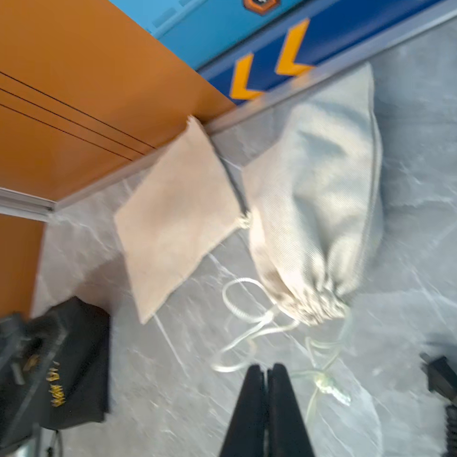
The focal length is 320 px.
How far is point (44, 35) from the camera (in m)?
0.38
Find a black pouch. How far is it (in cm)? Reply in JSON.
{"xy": [76, 402], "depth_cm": 48.6}
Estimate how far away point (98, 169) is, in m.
0.68
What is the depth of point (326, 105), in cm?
31.7
